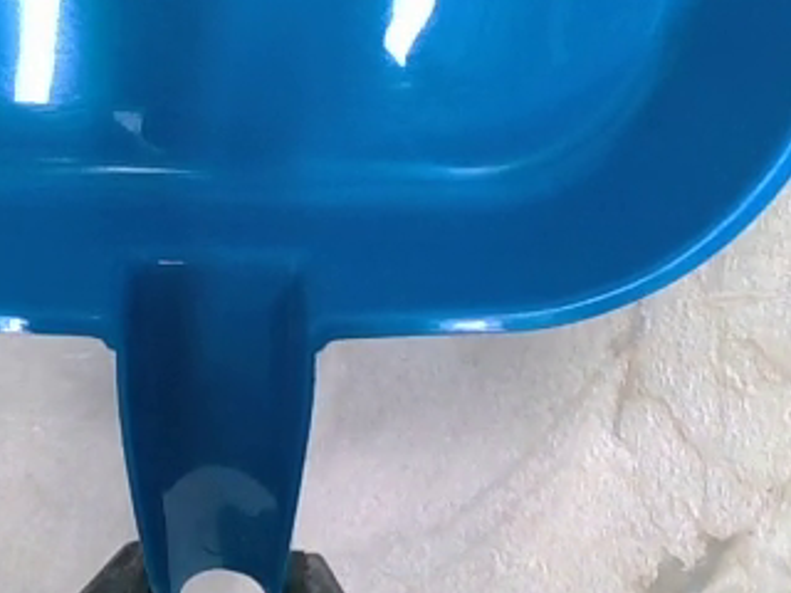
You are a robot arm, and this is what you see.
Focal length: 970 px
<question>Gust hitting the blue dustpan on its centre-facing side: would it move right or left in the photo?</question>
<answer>left</answer>
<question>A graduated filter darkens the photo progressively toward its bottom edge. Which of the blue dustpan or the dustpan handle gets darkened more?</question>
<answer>the dustpan handle</answer>
